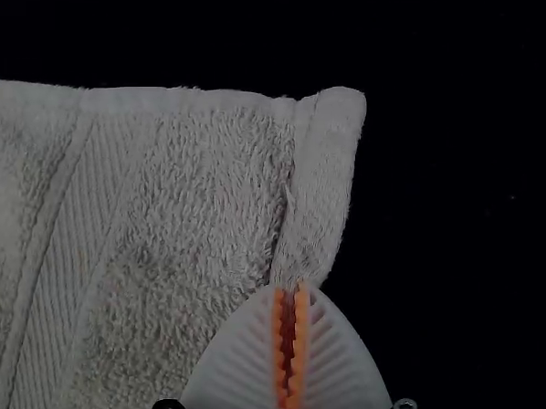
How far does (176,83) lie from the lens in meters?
0.143

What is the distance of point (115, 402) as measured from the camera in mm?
113

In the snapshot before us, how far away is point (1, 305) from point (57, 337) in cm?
2.3

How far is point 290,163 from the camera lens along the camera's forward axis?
128mm

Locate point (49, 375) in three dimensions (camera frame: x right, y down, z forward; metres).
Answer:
(-0.061, 0.046, 0.117)

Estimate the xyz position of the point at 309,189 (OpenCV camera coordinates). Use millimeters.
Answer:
(9, -4, 124)

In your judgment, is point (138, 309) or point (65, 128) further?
point (65, 128)

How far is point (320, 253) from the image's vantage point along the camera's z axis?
11.9 centimetres

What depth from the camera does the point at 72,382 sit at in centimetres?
11.6

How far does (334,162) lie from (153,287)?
0.055m

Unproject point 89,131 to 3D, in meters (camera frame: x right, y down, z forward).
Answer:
(-0.055, -0.022, 0.141)

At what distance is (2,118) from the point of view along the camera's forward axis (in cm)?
15.0

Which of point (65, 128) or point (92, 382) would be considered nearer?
point (92, 382)

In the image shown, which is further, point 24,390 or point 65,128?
point 65,128

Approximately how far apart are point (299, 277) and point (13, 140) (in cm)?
10.4

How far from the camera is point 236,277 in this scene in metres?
0.119

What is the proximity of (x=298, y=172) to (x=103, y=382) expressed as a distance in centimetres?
7.4

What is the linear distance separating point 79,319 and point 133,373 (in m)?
0.021

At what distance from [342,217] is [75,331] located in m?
0.076

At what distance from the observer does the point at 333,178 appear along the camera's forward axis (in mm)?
123

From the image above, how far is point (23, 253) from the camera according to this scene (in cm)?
13.0
